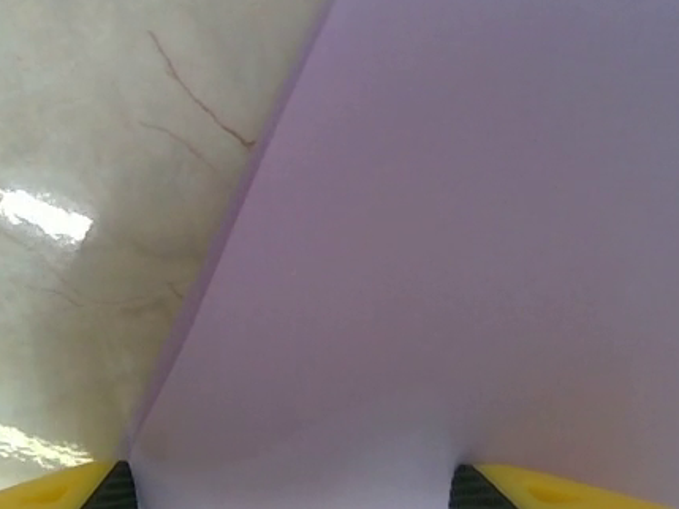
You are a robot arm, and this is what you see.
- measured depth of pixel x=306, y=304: 8.1 cm
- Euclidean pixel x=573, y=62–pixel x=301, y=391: 5.3 cm
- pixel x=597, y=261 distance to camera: 8.0 cm
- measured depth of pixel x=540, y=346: 8.4 cm
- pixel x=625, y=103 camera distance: 7.2 cm
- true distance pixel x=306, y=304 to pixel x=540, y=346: 3.2 cm
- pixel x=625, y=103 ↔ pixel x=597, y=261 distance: 1.9 cm
